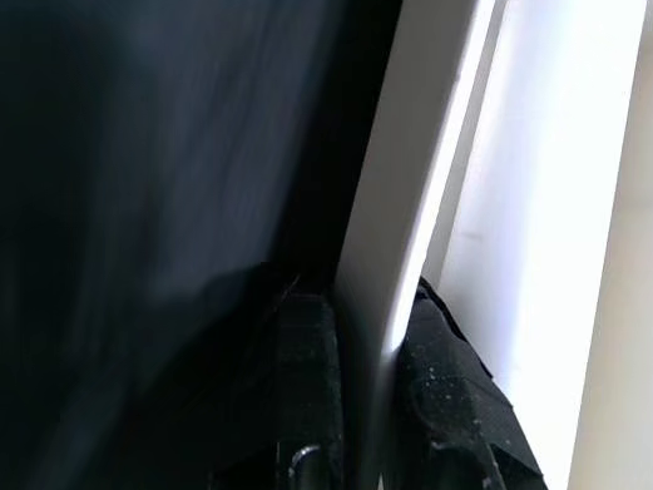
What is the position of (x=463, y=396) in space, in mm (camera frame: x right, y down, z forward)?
(18, 19, 67)

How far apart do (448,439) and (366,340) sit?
0.064 feet

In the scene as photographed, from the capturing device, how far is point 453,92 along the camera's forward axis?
2.90 inches

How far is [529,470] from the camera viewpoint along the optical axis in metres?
0.06

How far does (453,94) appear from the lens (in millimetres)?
74

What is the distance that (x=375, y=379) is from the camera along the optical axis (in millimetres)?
71

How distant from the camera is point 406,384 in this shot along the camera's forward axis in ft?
0.22

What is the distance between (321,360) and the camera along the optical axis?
0.220ft

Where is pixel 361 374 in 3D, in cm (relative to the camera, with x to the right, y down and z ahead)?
(0.5, 1.9, 7.5)

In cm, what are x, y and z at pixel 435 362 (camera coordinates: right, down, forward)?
(1.5, 1.6, 7.1)

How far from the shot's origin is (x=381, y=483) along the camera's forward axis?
0.239ft

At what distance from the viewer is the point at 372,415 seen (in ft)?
0.23

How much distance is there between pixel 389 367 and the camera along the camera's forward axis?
71 millimetres
